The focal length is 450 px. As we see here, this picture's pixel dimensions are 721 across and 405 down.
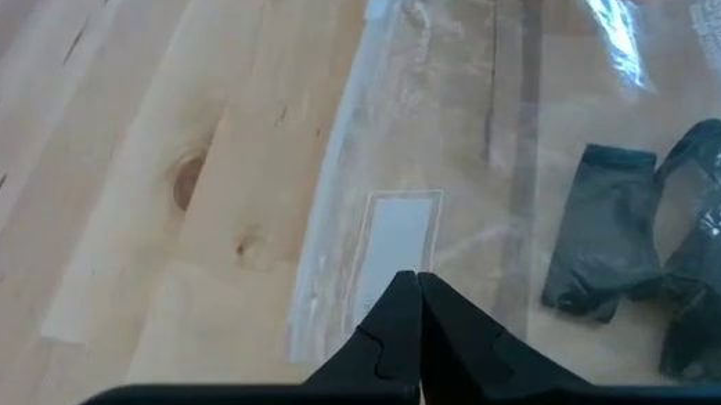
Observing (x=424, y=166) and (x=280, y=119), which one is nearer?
(x=424, y=166)

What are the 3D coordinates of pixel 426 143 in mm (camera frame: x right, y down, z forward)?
(26, -23, 173)

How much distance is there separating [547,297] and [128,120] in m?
0.195

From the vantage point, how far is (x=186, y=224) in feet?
0.590

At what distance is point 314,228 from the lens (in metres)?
0.167

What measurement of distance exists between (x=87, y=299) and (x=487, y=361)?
16.7 centimetres

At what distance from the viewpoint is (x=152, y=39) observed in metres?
0.235

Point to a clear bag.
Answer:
(486,130)

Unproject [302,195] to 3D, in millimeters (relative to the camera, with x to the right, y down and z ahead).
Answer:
(-22, -3, 174)

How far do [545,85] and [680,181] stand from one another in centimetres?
5.9

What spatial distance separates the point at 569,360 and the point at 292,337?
0.087 m

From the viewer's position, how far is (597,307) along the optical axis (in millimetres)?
133

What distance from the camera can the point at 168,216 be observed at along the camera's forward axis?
0.602 ft

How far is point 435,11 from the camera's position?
20.3 centimetres

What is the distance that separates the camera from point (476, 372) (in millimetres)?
60

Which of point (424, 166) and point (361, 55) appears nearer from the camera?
point (424, 166)

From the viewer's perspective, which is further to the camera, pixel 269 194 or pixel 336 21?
pixel 336 21

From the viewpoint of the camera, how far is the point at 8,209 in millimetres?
203
